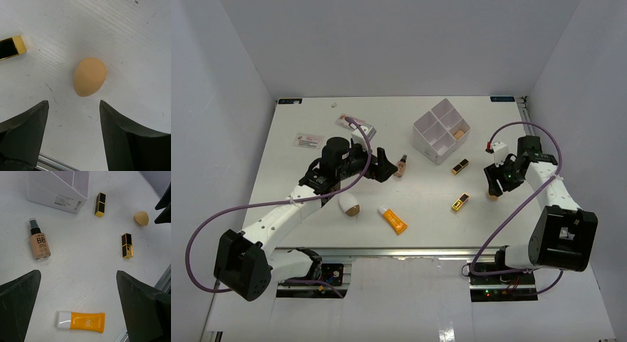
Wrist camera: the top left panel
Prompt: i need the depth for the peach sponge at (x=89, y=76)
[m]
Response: Approximately 0.171 metres

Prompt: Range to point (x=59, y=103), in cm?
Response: Approximately 22.6 centimetres

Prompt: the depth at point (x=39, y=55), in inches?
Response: Approximately 7.6 inches

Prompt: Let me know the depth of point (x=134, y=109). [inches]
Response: Approximately 8.9 inches

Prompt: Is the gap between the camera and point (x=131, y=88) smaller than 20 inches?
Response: Yes

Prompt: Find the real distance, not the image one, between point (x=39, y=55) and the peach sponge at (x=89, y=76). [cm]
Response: Approximately 7.9 centimetres

